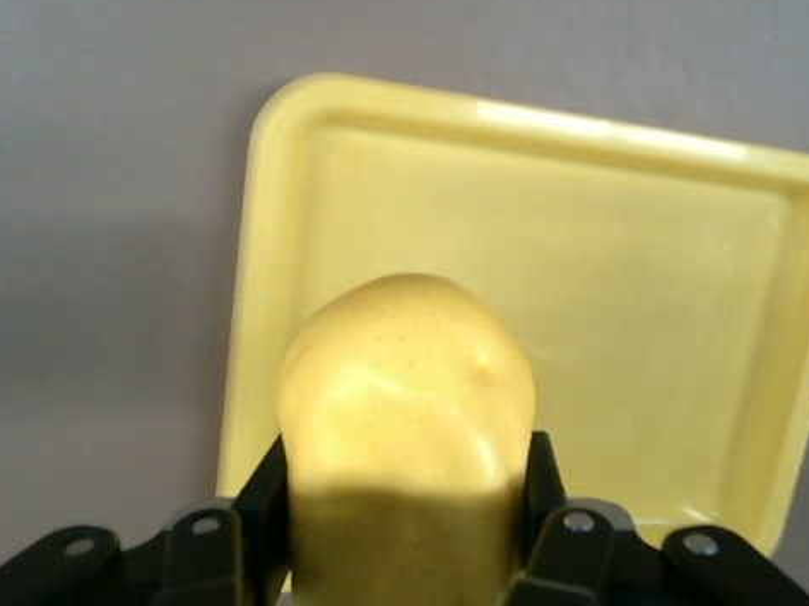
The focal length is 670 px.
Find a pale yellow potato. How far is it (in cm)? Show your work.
Location: (406, 386)
Opposite edges: (288, 460), (525, 460)
Span in pixels = 525 − 288 = 237 px
True span ≈ 4.7 cm
Distance from the camera = focal length × true span / span in pixels = 670 × 4.7 / 237 = 13.3 cm
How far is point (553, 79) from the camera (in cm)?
33.9
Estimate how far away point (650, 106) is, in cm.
35.1
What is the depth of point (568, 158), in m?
0.346
